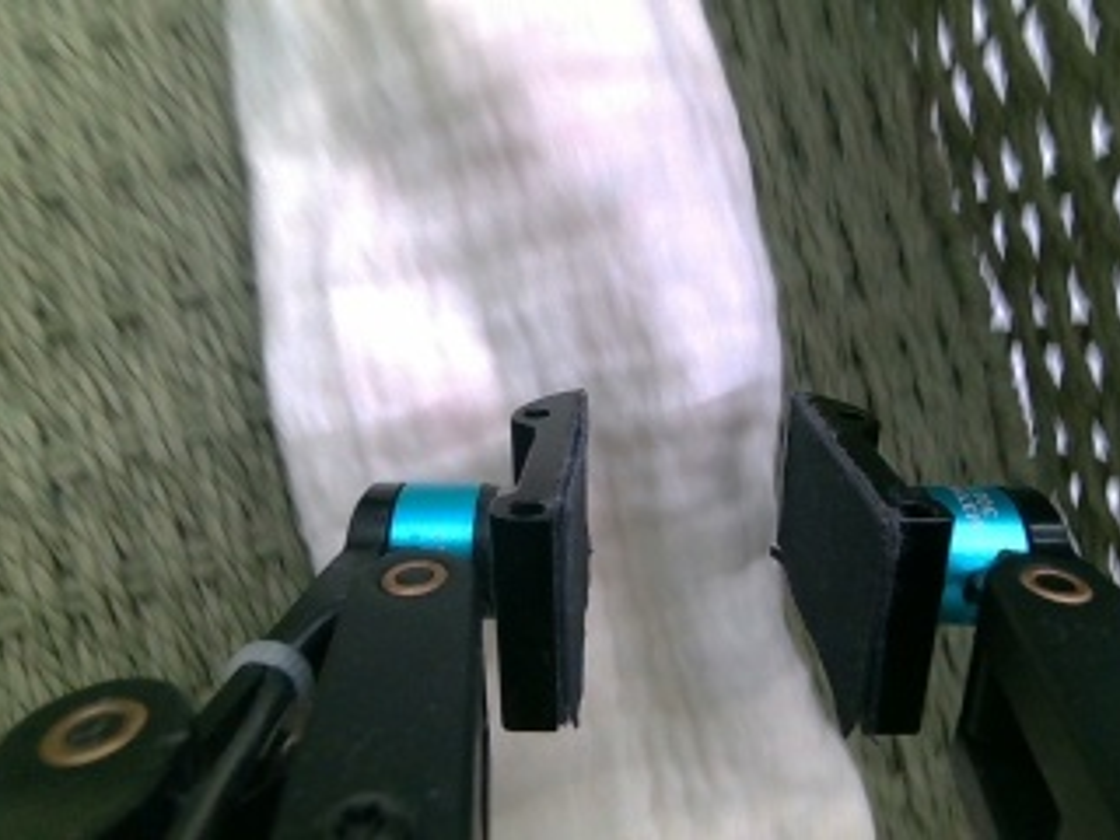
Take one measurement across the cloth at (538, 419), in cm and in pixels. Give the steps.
Real size ≈ 8.8 cm
Edges: (290, 465), (779, 376)
Size in the image = sqrt((779 - 290)^2 + (465 - 376)^2) = 497 px
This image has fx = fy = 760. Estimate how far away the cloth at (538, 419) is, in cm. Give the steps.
Depth = focal length * real size / size in the image = 760 * 8.8 / 497 = 13.5 cm
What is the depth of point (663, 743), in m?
0.139
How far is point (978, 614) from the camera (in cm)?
7.4
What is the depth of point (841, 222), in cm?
14.6
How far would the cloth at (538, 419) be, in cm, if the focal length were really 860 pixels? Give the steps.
Depth = focal length * real size / size in the image = 860 * 8.8 / 497 = 15.2 cm
